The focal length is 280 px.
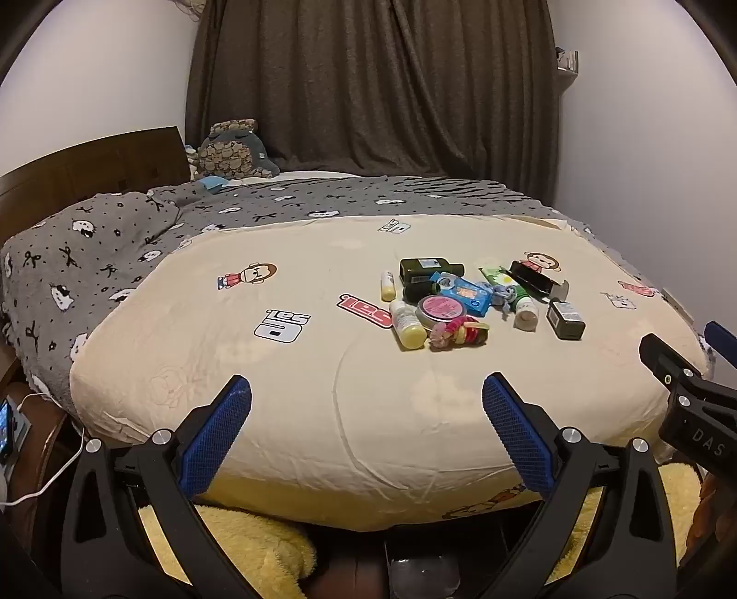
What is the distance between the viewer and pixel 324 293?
44.2cm

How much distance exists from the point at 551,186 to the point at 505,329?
1.881 m

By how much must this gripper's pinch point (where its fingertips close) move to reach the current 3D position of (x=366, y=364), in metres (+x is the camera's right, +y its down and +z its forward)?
(-0.002, 0.040, 0.178)

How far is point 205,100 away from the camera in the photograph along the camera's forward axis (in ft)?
4.494

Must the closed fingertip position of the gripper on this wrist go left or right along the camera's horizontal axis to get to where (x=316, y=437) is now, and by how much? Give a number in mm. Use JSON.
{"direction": "left", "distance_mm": 50}

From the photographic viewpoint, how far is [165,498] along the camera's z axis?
0.037 meters

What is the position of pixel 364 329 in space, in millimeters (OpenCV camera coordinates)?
(-6, 42, 361)

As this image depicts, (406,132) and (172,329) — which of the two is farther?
(406,132)

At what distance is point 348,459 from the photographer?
23.8 centimetres

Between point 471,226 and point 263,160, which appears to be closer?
point 471,226

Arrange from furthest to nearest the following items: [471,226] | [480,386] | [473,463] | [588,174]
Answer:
[588,174]
[471,226]
[480,386]
[473,463]

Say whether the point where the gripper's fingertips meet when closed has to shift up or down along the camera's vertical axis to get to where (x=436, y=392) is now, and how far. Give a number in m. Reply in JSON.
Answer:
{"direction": "down", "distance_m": 0.063}

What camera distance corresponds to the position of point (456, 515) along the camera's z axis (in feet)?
0.971

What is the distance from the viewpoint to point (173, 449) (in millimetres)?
53

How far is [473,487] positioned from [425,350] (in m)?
0.172

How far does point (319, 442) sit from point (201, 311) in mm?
301

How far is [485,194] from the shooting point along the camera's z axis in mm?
1085

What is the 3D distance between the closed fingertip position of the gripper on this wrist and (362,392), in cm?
16.0

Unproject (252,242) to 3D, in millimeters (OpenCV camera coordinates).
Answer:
(-286, -133, 646)

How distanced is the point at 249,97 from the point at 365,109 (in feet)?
2.601

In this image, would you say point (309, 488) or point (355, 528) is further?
point (355, 528)

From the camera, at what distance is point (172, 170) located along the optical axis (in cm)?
125.5

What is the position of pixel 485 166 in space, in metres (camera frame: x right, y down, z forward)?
(0.771, -0.869, 1.631)

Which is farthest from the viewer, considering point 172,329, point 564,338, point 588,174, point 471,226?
point 588,174

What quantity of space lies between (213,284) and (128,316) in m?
0.187

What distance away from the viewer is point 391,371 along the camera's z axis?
30.1 centimetres

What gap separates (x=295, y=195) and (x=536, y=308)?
3.243ft
